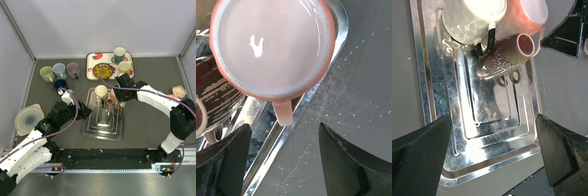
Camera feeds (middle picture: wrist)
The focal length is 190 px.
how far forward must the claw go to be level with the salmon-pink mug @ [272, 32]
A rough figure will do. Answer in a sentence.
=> The fingertips would draw level with the salmon-pink mug @ [272, 32] after a forward move of 0.02 m.
